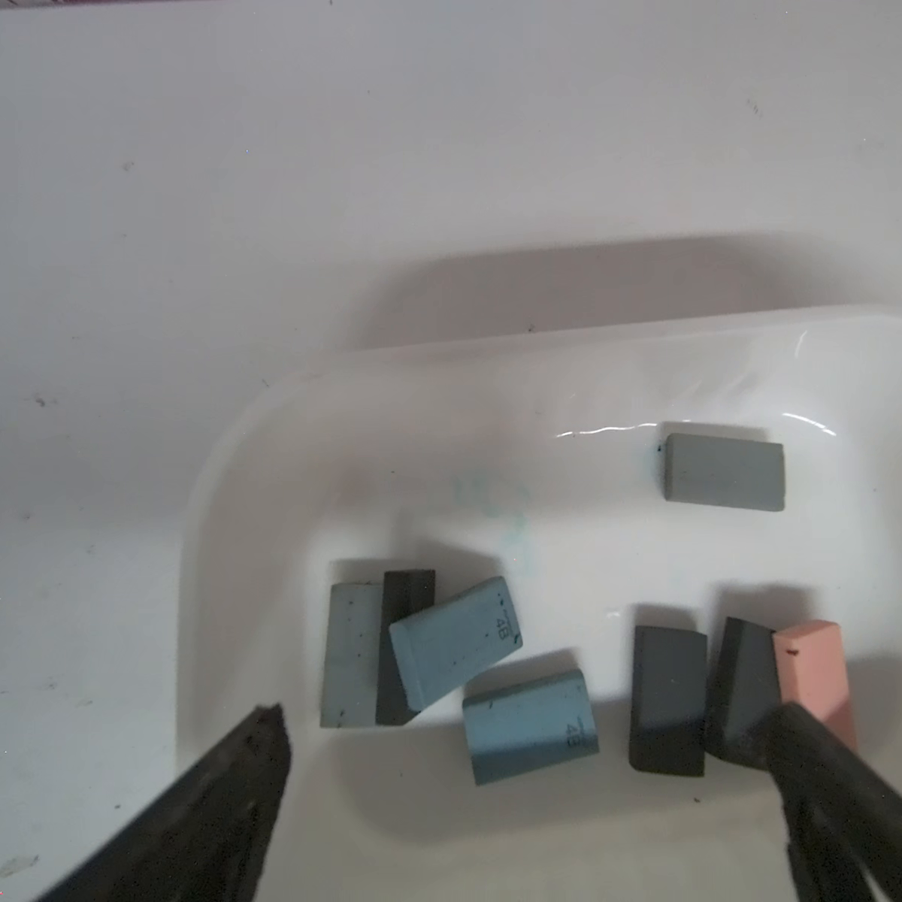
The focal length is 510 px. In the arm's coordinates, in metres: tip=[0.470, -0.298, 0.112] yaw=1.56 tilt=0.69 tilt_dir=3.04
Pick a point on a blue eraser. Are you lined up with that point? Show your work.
Blue eraser: at (531, 727)
Going straight down, the gripper lands at: (503, 651)
Gap right in the image ≈ 0.010 m
Gap up in the image ≈ -0.023 m
Image right, in the arm's axes = (cos(yaw), sin(yaw)) = (cos(1.56), sin(1.56)) = (0.011, 1.000)
Image up, in the arm's axes = (-sin(yaw), cos(yaw)) = (-1.000, 0.011)
Move = gap right × image right + gap up × image up = 0.010 × (0.011, 1.000) + (-0.023) × (-1.000, 0.011) = (0.023, 0.010) m
New position = tip + move = (0.470, -0.298) + (0.023, 0.010) = (0.493, -0.288) m
Length of the move = √(0.023² + 0.010²) = 0.025 m
Lined up (within 0.02 m)? 0.025 ≥ 0.02, so no
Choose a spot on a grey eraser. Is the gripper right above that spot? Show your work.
Grey eraser: at (715, 471)
Going straight down, the gripper lands at: (503, 651)
Gap right in the image ≈ 0.082 m
Gap up in the image ≈ 0.061 m
Image right, in the arm's axes = (cos(yaw), sin(yaw)) = (cos(1.56), sin(1.56)) = (0.011, 1.000)
Image up, in the arm's axes = (-sin(yaw), cos(yaw)) = (-1.000, 0.011)
Move = gap right × image right + gap up × image up = 0.082 × (0.011, 1.000) + 0.061 × (-1.000, 0.011) = (-0.060, 0.083) m
New position = tip + move = (0.470, -0.298) + (-0.060, 0.083) = (0.410, -0.215) m
Length of the move = √((-0.060)² + 0.083²) = 0.102 m
Lined up (within 0.02 m)? 0.102 ≥ 0.02, so no
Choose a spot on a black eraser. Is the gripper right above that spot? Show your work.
Black eraser: at (670, 652)
Going straight down, the gripper lands at: (503, 651)
Gap right in the image ≈ 0.061 m
Gap up in the image ≈ -0.001 m
Image right, in the arm's axes = (cos(yaw), sin(yaw)) = (cos(1.56), sin(1.56)) = (0.011, 1.000)
Image up, in the arm's axes = (-sin(yaw), cos(yaw)) = (-1.000, 0.011)
Move = gap right × image right + gap up × image up = 0.061 × (0.011, 1.000) + (-0.001) × (-1.000, 0.011) = (0.002, 0.061) m
New position = tip + move = (0.470, -0.298) + (0.002, 0.061) = (0.472, -0.237) m
Length of the move = √(0.002² + 0.061²) = 0.061 m
Lined up (within 0.02 m)? 0.061 ≥ 0.02, so no
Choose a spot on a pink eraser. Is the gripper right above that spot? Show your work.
Pink eraser: at (811, 643)
Going straight down, the gripper lands at: (503, 651)
Gap right in the image ≈ 0.107 m
Gap up in the image ≈ 0.002 m
Image right, in the arm's axes = (cos(yaw), sin(yaw)) = (cos(1.56), sin(1.56)) = (0.011, 1.000)
Image up, in the arm's axes = (-sin(yaw), cos(yaw)) = (-1.000, 0.011)
Move = gap right × image right + gap up × image up = 0.107 × (0.011, 1.000) + 0.002 × (-1.000, 0.011) = (-0.001, 0.107) m
New position = tip + move = (0.470, -0.298) + (-0.001, 0.107) = (0.469, -0.191) m
Length of the move = √((-0.001)² + 0.107²) = 0.107 m
Lined up (within 0.02 m)? 0.107 ≥ 0.02, so no
